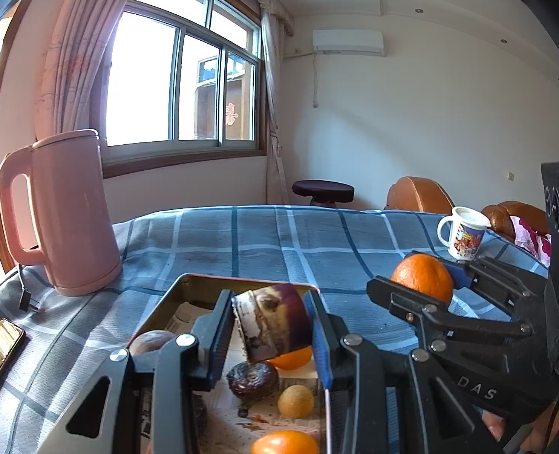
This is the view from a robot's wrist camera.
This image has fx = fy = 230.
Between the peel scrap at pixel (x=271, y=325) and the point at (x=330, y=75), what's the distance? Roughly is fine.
2719 mm.

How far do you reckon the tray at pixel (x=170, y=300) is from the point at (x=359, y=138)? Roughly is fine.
2490 mm.

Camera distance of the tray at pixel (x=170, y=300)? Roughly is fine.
202 mm.

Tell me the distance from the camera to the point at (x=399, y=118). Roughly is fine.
2003 mm.

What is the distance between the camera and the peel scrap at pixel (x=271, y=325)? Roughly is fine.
87 mm.

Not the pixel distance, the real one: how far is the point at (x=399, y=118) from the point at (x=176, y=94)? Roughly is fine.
2099 mm.

